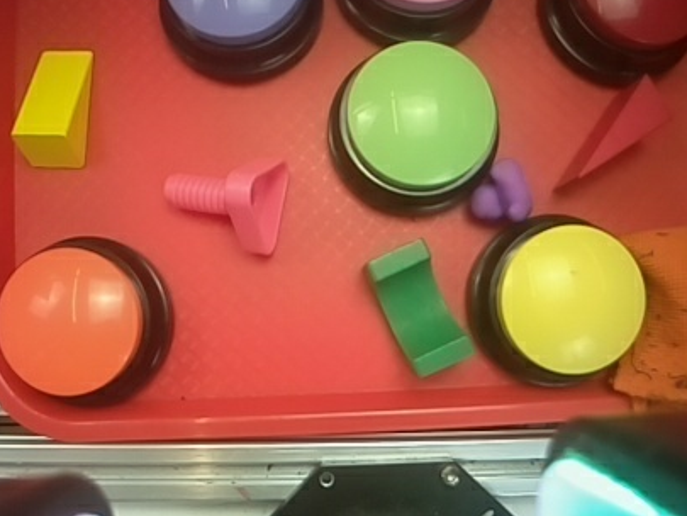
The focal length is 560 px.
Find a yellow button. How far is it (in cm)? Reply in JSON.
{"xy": [572, 291], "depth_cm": 26.4}
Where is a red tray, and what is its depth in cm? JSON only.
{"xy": [282, 350], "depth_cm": 30.1}
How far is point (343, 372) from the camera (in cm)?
30.1
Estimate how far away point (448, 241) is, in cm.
30.1
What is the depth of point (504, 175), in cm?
27.4
